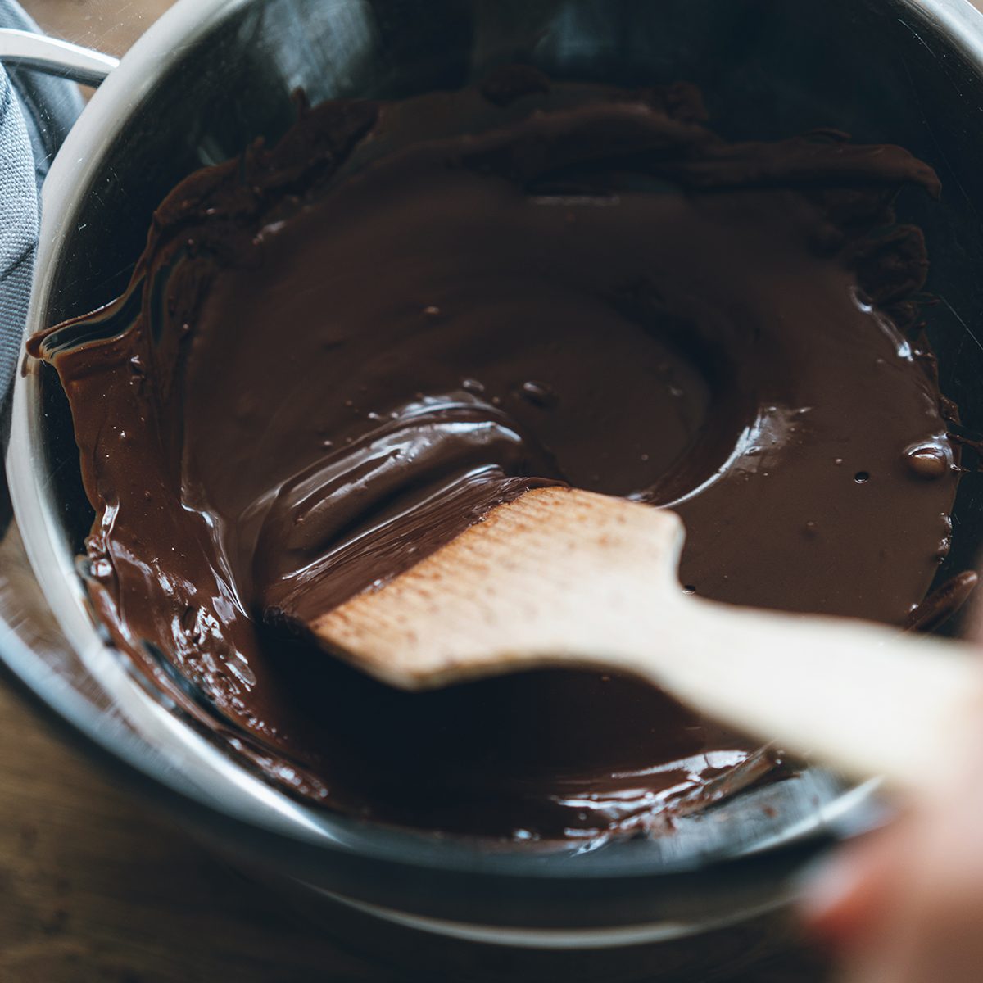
- estimated depth of the wooden spatula blade: 0.213m
